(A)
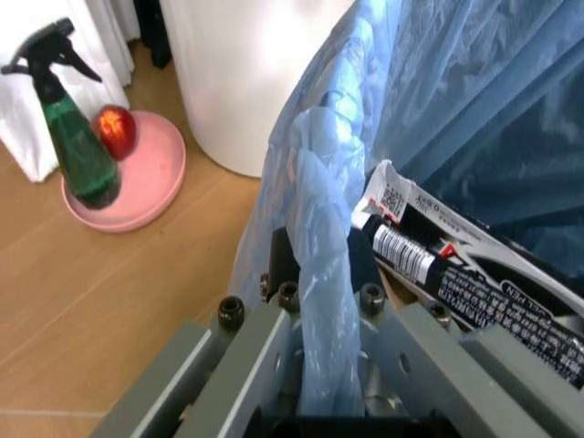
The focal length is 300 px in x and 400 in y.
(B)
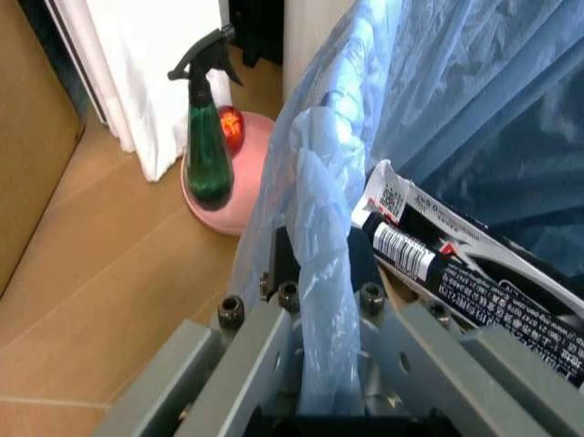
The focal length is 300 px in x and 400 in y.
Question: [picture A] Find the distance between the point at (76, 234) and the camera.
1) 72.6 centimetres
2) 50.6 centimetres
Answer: 2

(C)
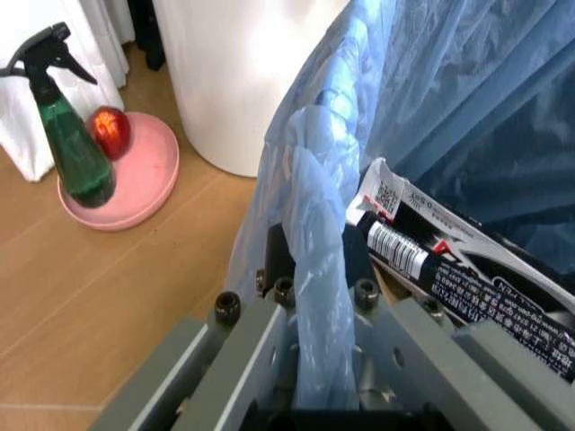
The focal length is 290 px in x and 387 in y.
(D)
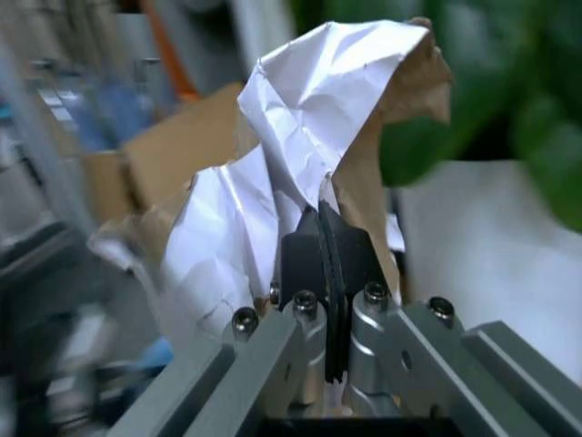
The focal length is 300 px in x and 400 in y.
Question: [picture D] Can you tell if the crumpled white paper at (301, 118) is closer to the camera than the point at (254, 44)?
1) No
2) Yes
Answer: 2

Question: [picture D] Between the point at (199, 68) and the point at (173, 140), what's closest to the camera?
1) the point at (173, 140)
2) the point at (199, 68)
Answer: 1

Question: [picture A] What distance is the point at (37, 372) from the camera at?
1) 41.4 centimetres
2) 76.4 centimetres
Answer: 1

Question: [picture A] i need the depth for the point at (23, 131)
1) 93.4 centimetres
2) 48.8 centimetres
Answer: 2

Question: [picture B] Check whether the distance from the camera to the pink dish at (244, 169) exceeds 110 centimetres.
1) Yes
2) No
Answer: 2

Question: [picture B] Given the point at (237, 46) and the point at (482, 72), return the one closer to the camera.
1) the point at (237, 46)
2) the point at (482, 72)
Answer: 2

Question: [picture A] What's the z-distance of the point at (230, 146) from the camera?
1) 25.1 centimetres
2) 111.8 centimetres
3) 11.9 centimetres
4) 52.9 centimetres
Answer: 4

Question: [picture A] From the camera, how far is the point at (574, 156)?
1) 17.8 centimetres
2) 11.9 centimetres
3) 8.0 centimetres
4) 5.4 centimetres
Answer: 1

